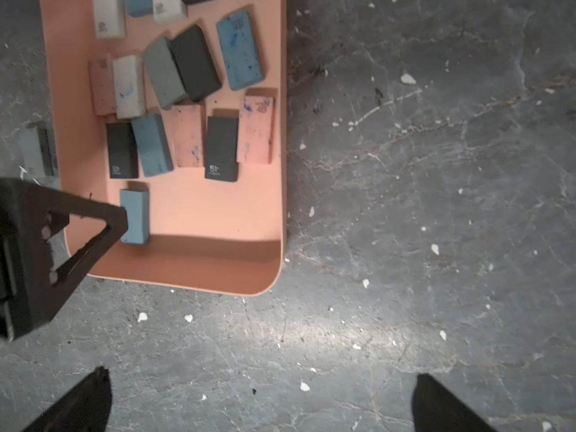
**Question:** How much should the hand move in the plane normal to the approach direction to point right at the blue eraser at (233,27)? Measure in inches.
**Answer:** Left: 1.0 inches, up: 4.0 inches.

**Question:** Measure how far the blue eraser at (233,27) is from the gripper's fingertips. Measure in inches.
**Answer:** Around 8.4 inches.

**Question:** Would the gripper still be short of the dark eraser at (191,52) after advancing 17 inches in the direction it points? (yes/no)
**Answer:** No.

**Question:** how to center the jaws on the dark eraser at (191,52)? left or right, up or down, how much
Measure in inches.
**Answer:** Left: 2.3 inches, up: 3.4 inches.

